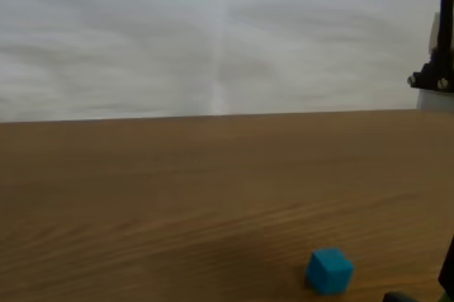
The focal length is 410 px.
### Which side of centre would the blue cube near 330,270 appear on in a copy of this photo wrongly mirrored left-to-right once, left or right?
left

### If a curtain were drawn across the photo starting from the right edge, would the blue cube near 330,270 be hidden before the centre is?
yes

